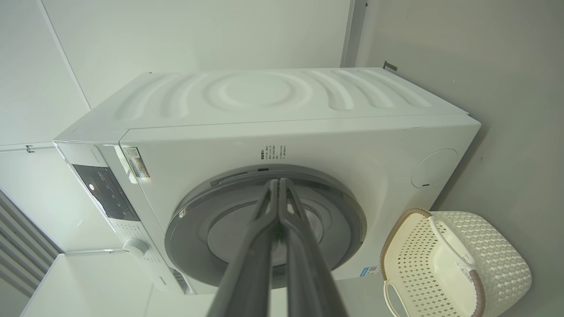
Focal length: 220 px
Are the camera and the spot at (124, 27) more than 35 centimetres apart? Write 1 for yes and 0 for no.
1
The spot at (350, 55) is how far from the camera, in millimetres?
878 millimetres.
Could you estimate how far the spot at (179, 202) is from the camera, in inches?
16.9 inches.
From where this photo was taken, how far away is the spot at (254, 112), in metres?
0.428 metres.
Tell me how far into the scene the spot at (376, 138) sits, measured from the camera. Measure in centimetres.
39.5 centimetres.
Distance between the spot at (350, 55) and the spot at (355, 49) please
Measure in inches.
1.1 inches.
